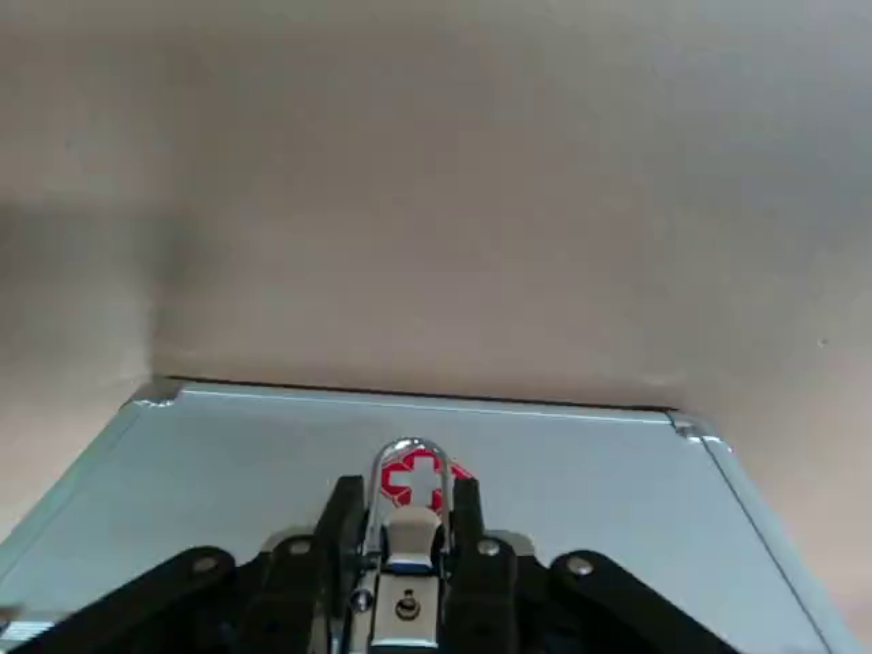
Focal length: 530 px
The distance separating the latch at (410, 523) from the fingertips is 6 millimetres.
